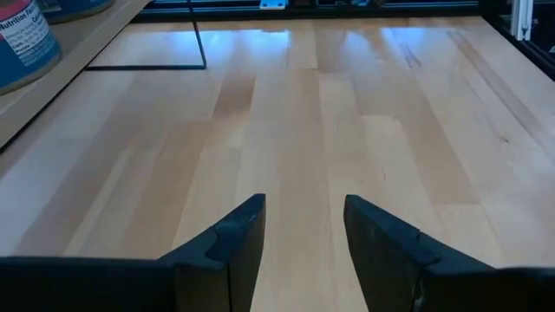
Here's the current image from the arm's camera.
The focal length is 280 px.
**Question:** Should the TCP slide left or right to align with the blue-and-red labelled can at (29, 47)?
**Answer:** left

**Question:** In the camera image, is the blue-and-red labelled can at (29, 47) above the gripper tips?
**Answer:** yes

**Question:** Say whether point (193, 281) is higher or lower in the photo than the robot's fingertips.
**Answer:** lower

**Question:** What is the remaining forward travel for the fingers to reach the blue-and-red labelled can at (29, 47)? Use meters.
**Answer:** around 0.07m

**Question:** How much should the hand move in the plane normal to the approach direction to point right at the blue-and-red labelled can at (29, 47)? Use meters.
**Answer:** 0.15m to the left and 0.06m up

